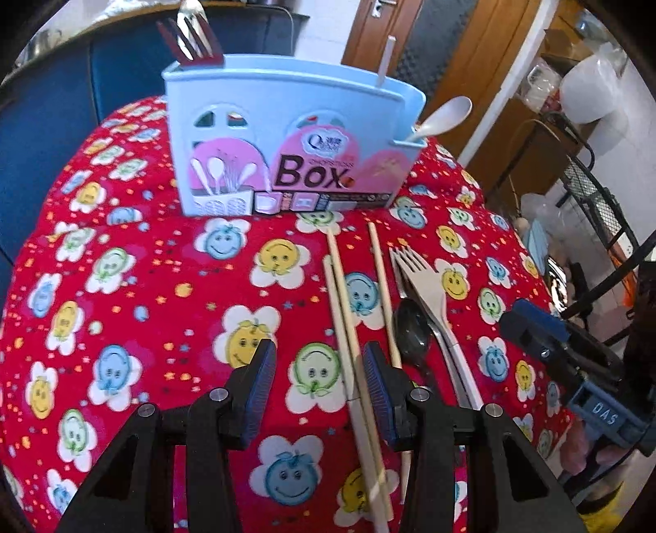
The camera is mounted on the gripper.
**Question:** Determine the distance from the black spoon at (412, 332) to point (495, 352). [inches] Number only.
**Answer:** 3

**Question:** Tell me if the white spoon at (445, 117) is nearer to the camera than 11in.
**Answer:** yes

**Question:** How far does the camera sit from the cream fork at (427, 287)? [inches] Number only.
**Answer:** 6

**Question:** the camera and the red flowered tablecloth at (123, 287) more than 3in apart?
**Answer:** yes

**Question:** The red flowered tablecloth at (123, 287) to point (282, 391), how far? [inches] Number only.
**Answer:** 5

**Question:** Which of the two, point (282, 391) or the black spoon at (412, 332), is further from the camera?
**Answer:** black spoon at (412, 332)

**Question:** Point (173, 187) or the light blue utensil box at (287, 140): which one is nearer the camera?
**Answer:** light blue utensil box at (287, 140)

